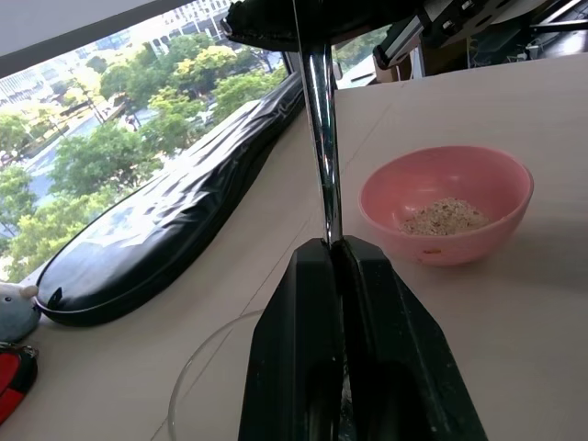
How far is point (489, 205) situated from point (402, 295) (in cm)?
25.4

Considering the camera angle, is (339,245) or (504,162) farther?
(504,162)

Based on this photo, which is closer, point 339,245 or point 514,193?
point 339,245

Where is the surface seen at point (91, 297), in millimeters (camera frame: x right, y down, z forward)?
(-220, 79, 385)

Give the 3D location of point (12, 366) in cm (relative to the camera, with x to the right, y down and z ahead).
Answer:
(-27.1, 13.6, 34.0)

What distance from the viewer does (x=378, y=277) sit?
0.235ft

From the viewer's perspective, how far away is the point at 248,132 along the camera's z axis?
1.954 feet

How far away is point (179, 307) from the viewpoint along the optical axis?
359 mm

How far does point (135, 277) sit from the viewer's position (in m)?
0.394

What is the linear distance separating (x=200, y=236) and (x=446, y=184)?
0.919 feet

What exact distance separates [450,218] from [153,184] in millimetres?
459

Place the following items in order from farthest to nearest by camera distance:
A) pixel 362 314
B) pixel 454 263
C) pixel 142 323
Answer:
pixel 142 323 → pixel 454 263 → pixel 362 314

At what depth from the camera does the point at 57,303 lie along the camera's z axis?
404 mm

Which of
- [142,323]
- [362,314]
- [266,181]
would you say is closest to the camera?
[362,314]

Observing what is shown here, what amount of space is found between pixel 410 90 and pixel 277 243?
38.5 cm

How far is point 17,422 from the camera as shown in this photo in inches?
12.18

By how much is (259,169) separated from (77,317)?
30.4 cm

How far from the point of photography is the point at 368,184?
31.4 centimetres

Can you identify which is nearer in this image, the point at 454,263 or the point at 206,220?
the point at 454,263

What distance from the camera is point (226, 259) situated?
15.60 inches

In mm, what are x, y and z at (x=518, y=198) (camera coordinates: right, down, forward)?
(165, -18, 264)

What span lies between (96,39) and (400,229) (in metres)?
0.572

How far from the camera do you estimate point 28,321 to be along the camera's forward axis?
414mm
